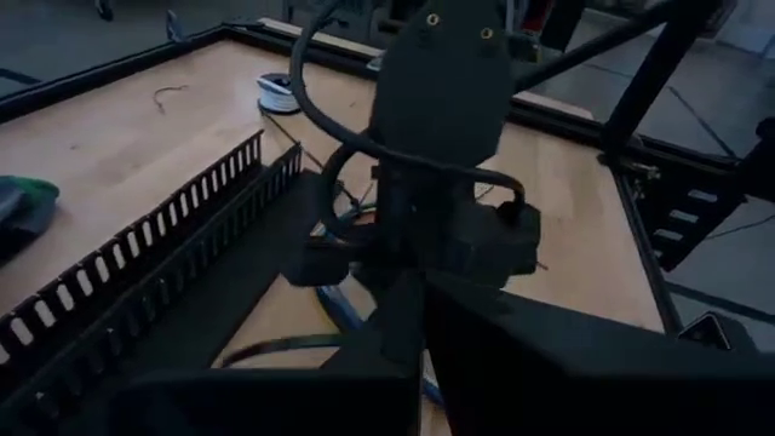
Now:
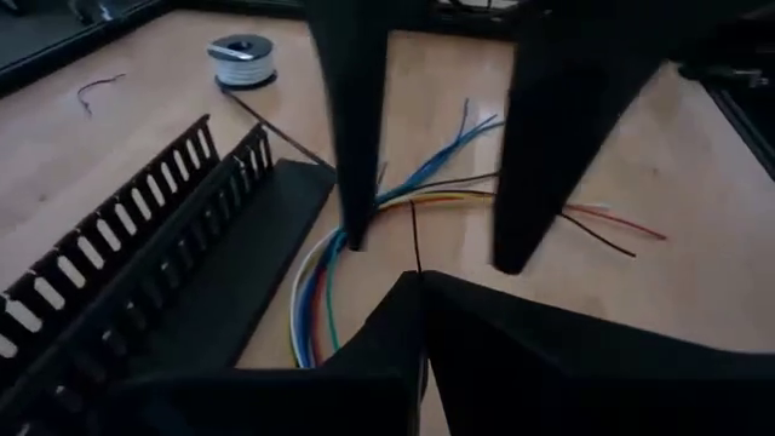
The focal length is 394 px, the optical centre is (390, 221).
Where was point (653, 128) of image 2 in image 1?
[567, 192]
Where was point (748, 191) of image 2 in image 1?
[615, 242]
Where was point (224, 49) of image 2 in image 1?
[270, 82]
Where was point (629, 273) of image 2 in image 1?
[523, 276]
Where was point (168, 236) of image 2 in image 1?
[240, 203]
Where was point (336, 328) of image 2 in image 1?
hidden
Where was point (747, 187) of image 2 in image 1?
[616, 239]
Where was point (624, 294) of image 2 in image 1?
[516, 287]
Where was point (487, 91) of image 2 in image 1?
hidden
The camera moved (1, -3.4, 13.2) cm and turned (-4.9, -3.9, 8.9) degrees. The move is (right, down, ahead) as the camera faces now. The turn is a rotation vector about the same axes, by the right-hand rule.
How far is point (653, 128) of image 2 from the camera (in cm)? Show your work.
Same point in image 1: (567, 192)
Lens distortion: small
With the camera's turn undone = (567, 192) rotated by (4.9, 3.9, -8.9) degrees = (593, 126)
Parallax in x = 593 - 653 = -60 px
Pixels from centre = 593 - 390 = 203 px
Depth = (focal length × move right - pixels from centre × move ahead) / parallax = (394 × 1 - 203 × 13.2) / (-60) = (394 - 2679.6) / (-60) = -2285.6 / (-60) = 38.1 cm
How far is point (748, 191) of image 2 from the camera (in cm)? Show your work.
Same point in image 1: (615, 242)
Lens distortion: small
With the camera's turn undone = (615, 242) rotated by (4.9, 3.9, -8.9) degrees = (651, 170)
Parallax in x = 651 - 748 = -97 px
Pixels from centre = 651 - 390 = 261 px
Depth = (focal length × move right - pixels from centre × move ahead) / parallax = (394 × 1 - 261 × 13.2) / (-97) = (394 - 3445.2) / (-97) = -3051.2 / (-97) = 31.5 cm
